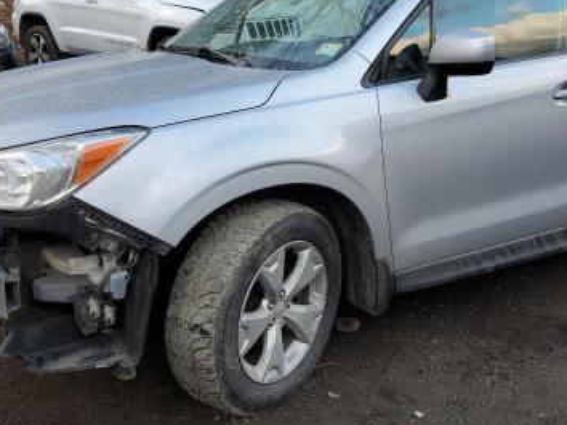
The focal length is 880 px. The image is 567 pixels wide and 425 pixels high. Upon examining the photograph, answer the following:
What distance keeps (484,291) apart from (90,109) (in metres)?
2.32

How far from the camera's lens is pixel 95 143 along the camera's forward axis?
300 cm

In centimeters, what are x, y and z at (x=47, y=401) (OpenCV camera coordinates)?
(-93, 74, 362)

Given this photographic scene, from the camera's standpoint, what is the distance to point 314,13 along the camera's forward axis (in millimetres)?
3884

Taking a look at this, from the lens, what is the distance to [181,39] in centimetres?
443

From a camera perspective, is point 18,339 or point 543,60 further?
point 543,60

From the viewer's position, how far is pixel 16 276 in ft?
9.77

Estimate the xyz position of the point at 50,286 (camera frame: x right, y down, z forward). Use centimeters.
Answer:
(-79, 25, 307)

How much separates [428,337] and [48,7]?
892cm

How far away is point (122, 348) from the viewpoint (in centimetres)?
308

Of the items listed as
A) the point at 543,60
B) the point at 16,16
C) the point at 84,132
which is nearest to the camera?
the point at 84,132

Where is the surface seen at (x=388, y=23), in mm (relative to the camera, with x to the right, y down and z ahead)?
(426, -768, 3525)

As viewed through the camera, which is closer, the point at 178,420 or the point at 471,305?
the point at 178,420

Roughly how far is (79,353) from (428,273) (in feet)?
4.84

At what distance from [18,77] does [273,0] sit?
1.23m

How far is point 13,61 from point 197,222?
6420mm

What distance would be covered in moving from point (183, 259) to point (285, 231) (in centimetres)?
38

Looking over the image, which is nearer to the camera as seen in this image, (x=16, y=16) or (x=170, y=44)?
(x=170, y=44)

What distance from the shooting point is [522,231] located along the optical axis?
13.0 feet

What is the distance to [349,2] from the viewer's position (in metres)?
3.80

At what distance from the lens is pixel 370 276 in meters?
3.58

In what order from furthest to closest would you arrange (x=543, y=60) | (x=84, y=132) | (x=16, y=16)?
1. (x=16, y=16)
2. (x=543, y=60)
3. (x=84, y=132)

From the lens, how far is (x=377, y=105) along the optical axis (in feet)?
11.3
